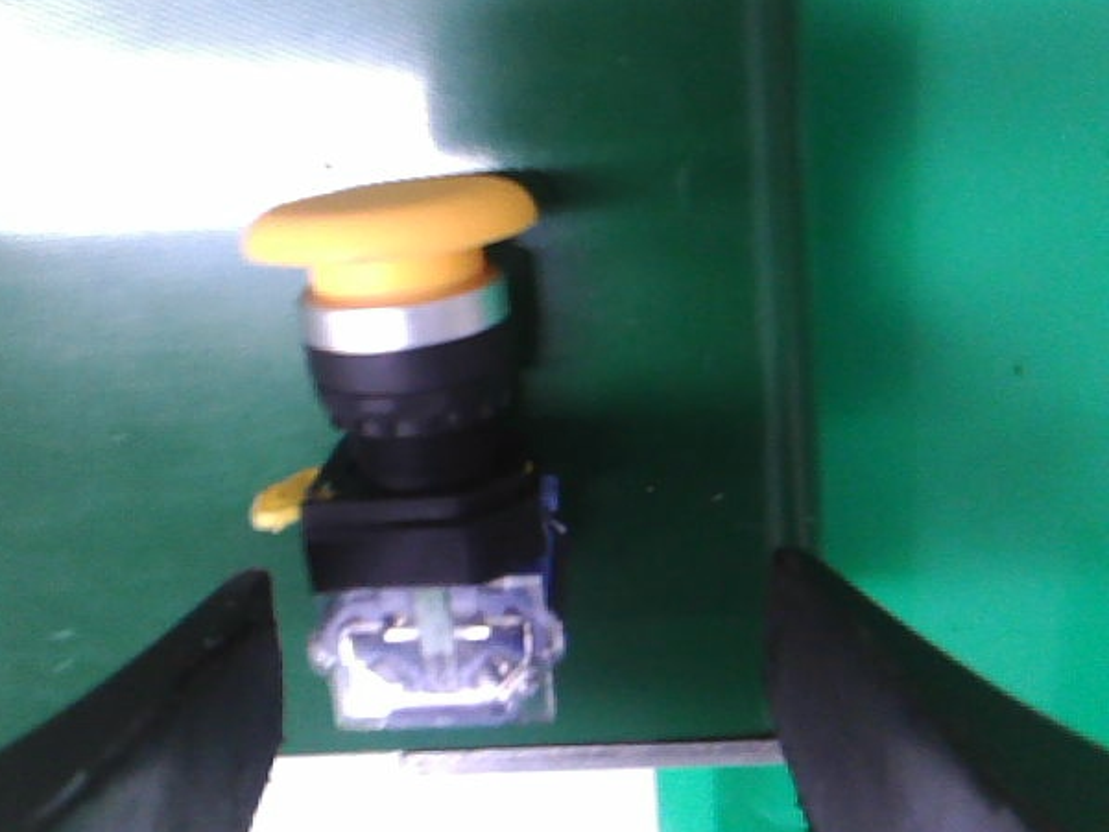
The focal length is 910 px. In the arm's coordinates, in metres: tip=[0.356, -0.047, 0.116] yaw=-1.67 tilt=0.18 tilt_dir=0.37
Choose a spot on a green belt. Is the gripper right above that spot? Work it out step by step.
Green belt: at (927, 238)
Where the gripper would land: (544, 572)
Error right in the picture ~ 0.081 m
Error up in the picture ~ 0.043 m
Picture right, in the arm's axes = (cos(yaw), sin(yaw)) = (cos(-1.67), sin(-1.67)) = (-0.099, -0.995)
Picture up, in the arm's axes = (-sin(yaw), cos(yaw)) = (0.995, -0.099)
Move = error right * picture right + error up * picture up = 0.081 * (-0.099, -0.995) + 0.043 * (0.995, -0.099) = (0.035, -0.085) m
New position = tip + move = (0.356, -0.047) + (0.035, -0.085) = (0.391, -0.132) m
Length of the move = sqrt(0.035**2 + (-0.085)**2) = 0.092 m
Lined up (within 0.02 m)? 0.092 >= 0.02, so no
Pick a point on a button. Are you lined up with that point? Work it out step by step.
Button: at (417, 441)
Where the gripper would land: (544, 572)
Error right in the picture ~ -0.017 m
Error up in the picture ~ 0.021 m
Picture right, in the arm's axes = (cos(yaw), sin(yaw)) = (cos(-1.67), sin(-1.67)) = (-0.099, -0.995)
Picture up, in the arm's axes = (-sin(yaw), cos(yaw)) = (0.995, -0.099)
Move = error right * picture right + error up * picture up = -0.017 * (-0.099, -0.995) + 0.021 * (0.995, -0.099) = (0.023, 0.015) m
New position = tip + move = (0.356, -0.047) + (0.023, 0.015) = (0.379, -0.032) m
Length of the move = sqrt(0.023**2 + 0.015**2) = 0.027 m
Lined up (within 0.02 m)? 0.027 >= 0.02, so no
